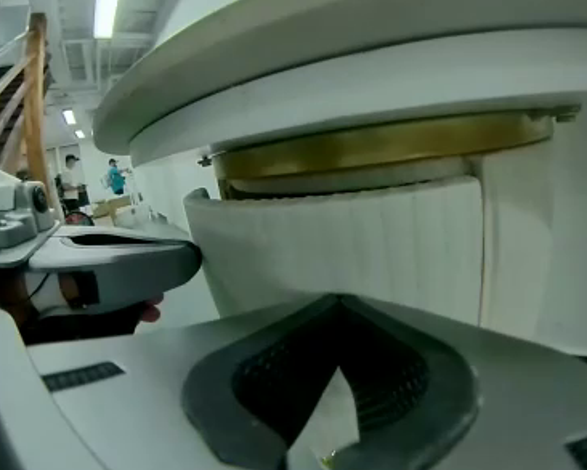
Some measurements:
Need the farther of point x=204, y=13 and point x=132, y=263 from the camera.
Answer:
point x=204, y=13
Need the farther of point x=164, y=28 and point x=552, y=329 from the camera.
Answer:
point x=164, y=28
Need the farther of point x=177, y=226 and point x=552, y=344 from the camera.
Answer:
point x=177, y=226
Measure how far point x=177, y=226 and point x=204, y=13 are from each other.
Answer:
Somewhere around 257.4 centimeters.
